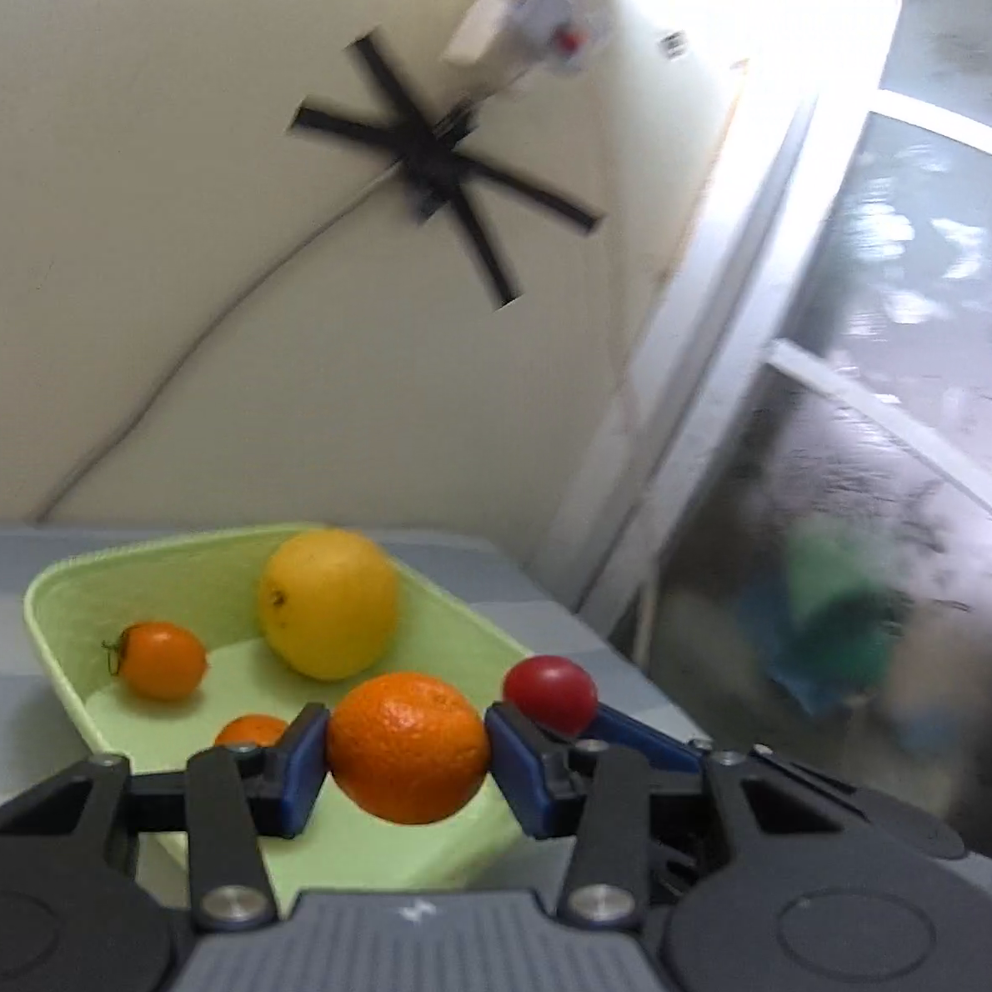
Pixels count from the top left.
If the left arm grips the big yellow fruit at (329, 603) across its width and the right arm grips the orange tomato at (160, 660) the same way, which arm's gripper is open wider, right arm or left arm?

left arm

With the orange tomato at (160, 660) in the right hand and the big yellow fruit at (329, 603) in the left, each pinched across its width, which hand has the larger gap between its fingers, left arm or right arm?

left arm

Is a rightward move in the image the correct choice for getting from the orange tomato at (160, 660) to the big yellow fruit at (329, 603)?

yes

Which half of the frame is the better place to drop a tool that must not touch the orange tomato at (160, 660), right or left?

right

